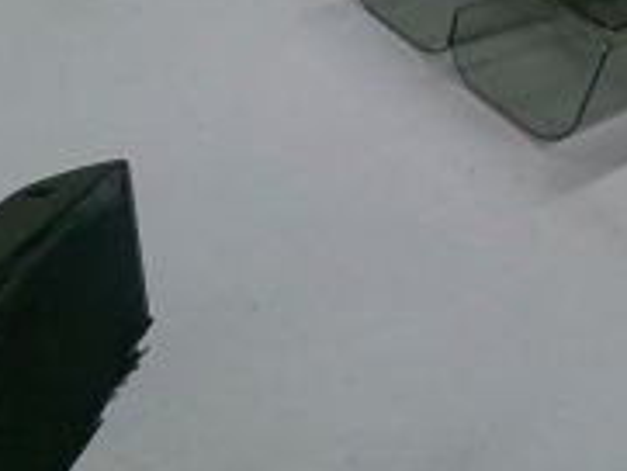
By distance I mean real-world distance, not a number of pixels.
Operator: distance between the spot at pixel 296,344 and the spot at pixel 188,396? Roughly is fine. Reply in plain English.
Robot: The 3D distance between the spot at pixel 296,344 and the spot at pixel 188,396 comes to 3 centimetres.
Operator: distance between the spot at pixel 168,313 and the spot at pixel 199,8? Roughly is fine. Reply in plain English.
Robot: The 3D distance between the spot at pixel 168,313 and the spot at pixel 199,8 comes to 15 centimetres.
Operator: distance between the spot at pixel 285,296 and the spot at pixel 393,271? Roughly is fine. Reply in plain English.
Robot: The 3D distance between the spot at pixel 285,296 and the spot at pixel 393,271 comes to 3 centimetres.
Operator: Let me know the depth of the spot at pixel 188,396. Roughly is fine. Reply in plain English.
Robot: Relative to the camera, the spot at pixel 188,396 sits at a depth of 17 centimetres.
